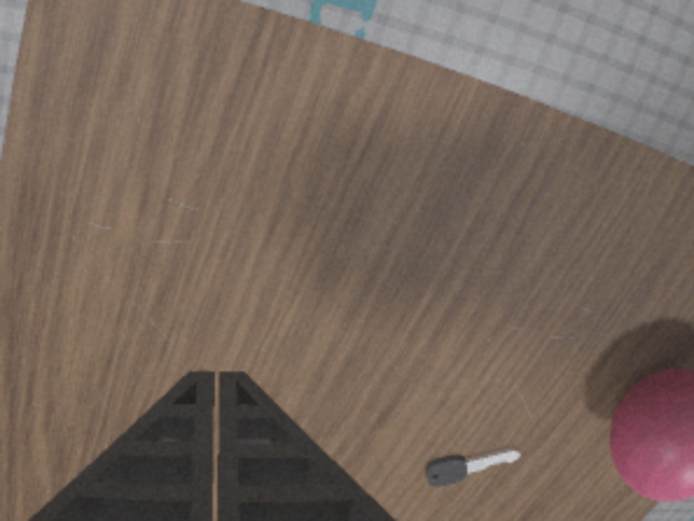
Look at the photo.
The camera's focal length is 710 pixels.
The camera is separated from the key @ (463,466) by 311 mm.
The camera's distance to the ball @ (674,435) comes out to 256 mm.
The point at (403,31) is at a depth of 194 mm.
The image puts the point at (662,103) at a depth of 219 mm.
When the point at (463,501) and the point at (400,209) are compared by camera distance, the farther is the point at (463,501).
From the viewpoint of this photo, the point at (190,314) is 244 mm away.
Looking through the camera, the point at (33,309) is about 235 mm away.
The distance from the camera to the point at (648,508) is 371 mm.
